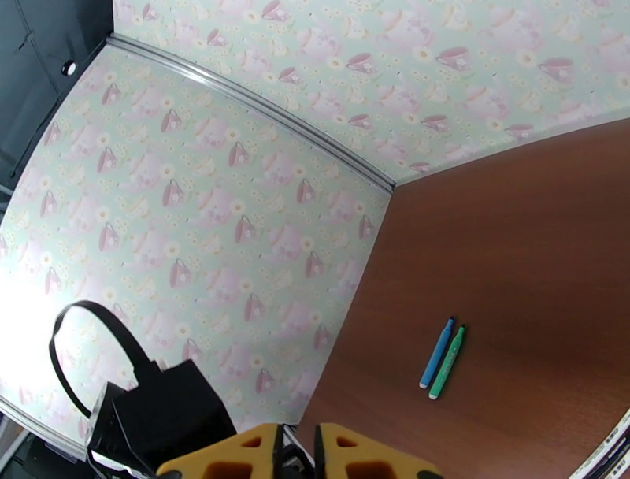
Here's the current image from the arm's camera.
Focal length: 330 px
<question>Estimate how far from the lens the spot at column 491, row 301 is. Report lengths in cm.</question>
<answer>44 cm</answer>
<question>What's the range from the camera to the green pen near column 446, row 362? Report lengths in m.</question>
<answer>0.45 m</answer>
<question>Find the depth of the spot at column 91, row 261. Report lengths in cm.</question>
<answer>65 cm</answer>
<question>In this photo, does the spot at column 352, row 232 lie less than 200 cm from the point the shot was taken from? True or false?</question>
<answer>True</answer>
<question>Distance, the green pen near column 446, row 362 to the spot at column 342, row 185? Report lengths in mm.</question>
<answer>573 mm</answer>
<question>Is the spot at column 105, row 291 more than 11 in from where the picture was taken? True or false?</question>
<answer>True</answer>
